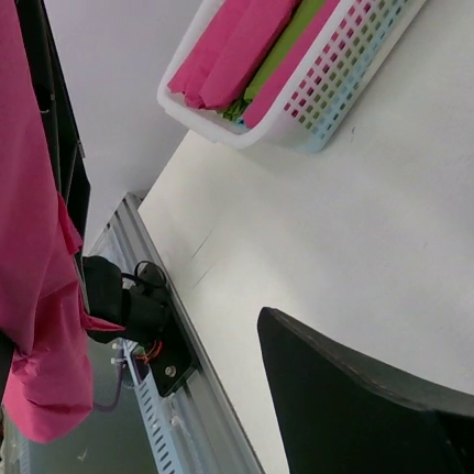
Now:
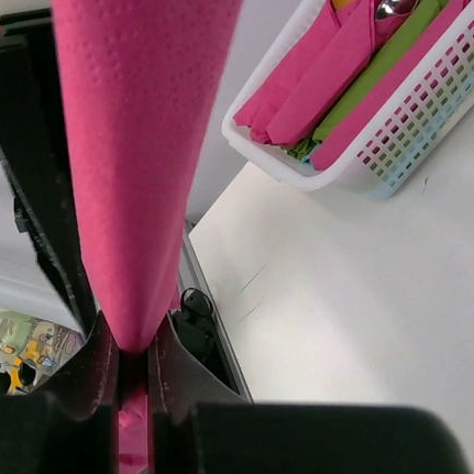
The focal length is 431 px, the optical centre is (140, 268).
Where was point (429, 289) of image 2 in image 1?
[362, 233]
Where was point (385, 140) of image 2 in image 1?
[310, 92]
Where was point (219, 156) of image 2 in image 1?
[159, 128]
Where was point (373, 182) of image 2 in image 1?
[303, 135]
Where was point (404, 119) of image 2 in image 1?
[325, 69]
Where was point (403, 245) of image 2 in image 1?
[336, 195]
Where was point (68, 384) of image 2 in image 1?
on the gripper
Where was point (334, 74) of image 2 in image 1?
[259, 32]
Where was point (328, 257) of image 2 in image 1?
[270, 215]
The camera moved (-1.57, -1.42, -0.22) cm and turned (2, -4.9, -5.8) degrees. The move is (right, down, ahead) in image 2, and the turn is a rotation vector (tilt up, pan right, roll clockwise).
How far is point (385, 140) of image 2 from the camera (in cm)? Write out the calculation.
Match in image 1: (310, 92)
Lens distortion: small
Corrected for the turn = (310, 92) rotated by (-2, 4.9, 5.8) degrees = (368, 123)
Shift in x = 368 - 385 = -17 px
Pixels from centre = 368 - 140 = 228 px
Depth = (focal length × move right - pixels from centre × move ahead) / shift = (431 × (-1.57) - 228 × (-0.22)) / (-17) = (-676.67 - (-50.16)) / (-17) = -626.51 / (-17) = 36.9 cm
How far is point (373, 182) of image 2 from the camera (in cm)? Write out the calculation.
Match in image 1: (303, 135)
Lens distortion: small
Corrected for the turn = (303, 135) rotated by (-2, 4.9, 5.8) degrees = (357, 166)
Shift in x = 357 - 373 = -16 px
Pixels from centre = 357 - 140 = 217 px
Depth = (focal length × move right - pixels from centre × move ahead) / shift = (431 × (-1.57) - 217 × (-0.22)) / (-16) = (-676.67 - (-47.74)) / (-16) = -628.93 / (-16) = 39.3 cm
